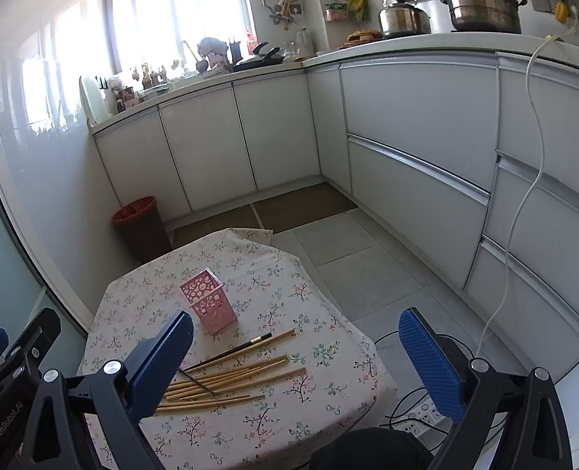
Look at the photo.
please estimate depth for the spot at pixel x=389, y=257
About 37.7 in
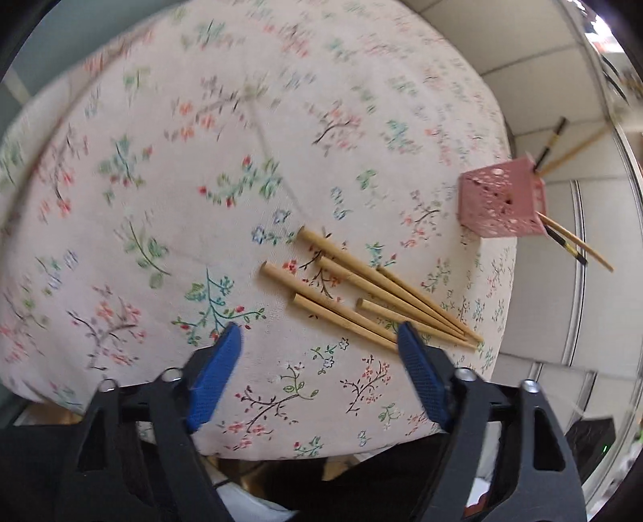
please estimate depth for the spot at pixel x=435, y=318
About 9.2 in
